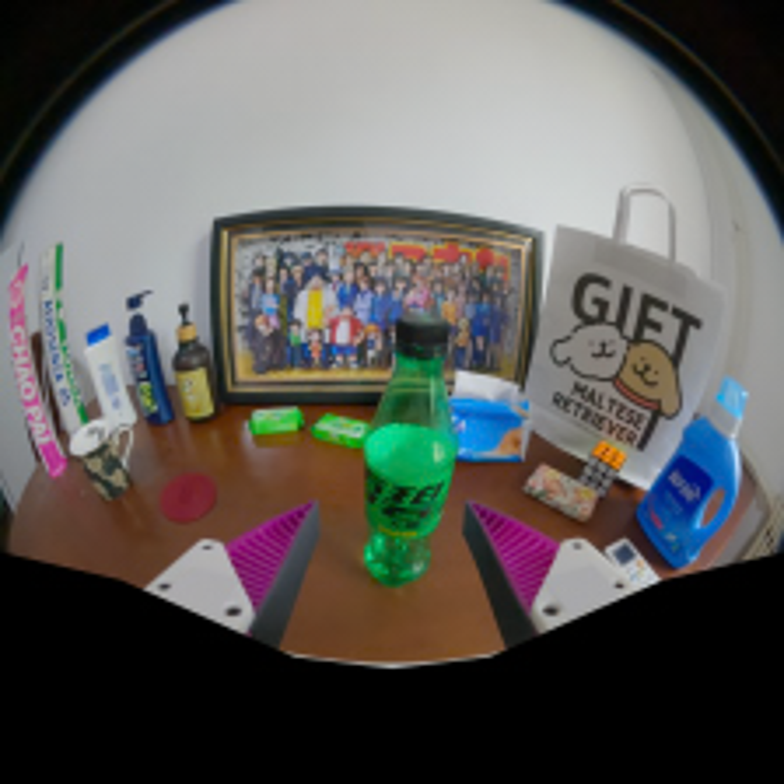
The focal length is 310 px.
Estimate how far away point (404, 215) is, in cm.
45.2
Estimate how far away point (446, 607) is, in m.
0.23
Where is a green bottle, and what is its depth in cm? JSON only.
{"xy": [411, 442], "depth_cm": 17.6}
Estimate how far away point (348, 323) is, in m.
0.52
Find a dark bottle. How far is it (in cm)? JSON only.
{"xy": [190, 362], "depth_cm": 42.2}
